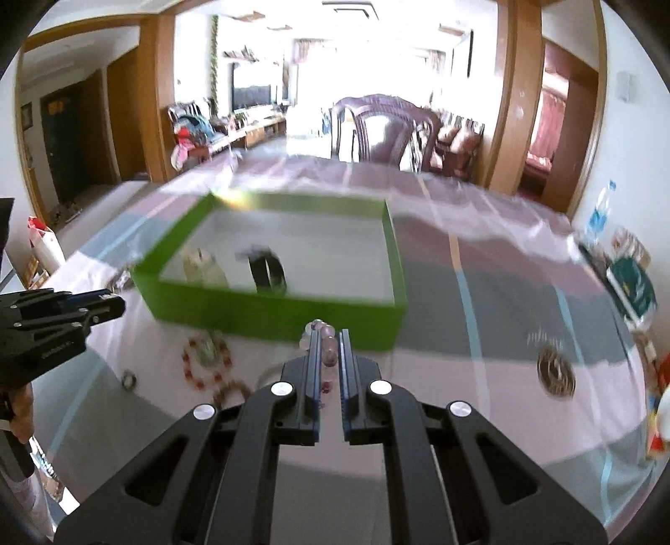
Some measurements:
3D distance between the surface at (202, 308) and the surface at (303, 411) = 7.6 in.
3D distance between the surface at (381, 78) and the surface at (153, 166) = 180.9 in.
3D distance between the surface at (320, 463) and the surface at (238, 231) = 13.7 in.
